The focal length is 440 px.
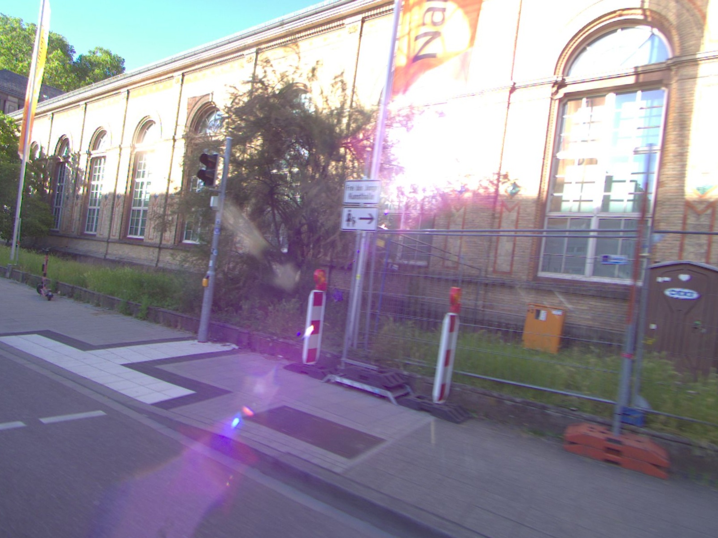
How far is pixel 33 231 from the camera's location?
23.0m

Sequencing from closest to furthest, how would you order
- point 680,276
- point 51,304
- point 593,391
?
point 593,391, point 680,276, point 51,304

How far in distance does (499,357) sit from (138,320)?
7.35 meters

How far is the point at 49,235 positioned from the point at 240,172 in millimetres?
20980

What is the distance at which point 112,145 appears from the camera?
911 inches

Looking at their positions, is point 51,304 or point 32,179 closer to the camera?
point 51,304

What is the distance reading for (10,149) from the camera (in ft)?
85.0

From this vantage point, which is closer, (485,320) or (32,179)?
(485,320)

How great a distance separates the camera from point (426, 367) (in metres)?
5.99

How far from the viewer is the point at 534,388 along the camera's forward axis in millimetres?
5235

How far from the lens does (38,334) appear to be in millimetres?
7102

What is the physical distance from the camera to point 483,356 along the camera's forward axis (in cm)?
582

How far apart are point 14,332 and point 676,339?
36.3 ft

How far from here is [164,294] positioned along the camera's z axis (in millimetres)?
9989

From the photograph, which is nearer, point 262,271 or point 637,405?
point 637,405

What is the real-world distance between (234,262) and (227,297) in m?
1.10

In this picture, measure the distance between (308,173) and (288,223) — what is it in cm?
233

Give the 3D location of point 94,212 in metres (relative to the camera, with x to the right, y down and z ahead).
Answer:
(-15.42, -3.18, 25.13)

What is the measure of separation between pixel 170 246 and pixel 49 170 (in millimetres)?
15494

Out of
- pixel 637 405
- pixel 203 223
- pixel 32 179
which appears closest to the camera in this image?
pixel 637 405

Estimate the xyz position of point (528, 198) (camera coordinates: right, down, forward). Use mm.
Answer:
(4021, -1603, 10799)

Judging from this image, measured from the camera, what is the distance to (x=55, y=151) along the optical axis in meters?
27.6

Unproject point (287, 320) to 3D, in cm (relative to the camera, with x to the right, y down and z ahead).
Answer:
(-128, 89, 780)
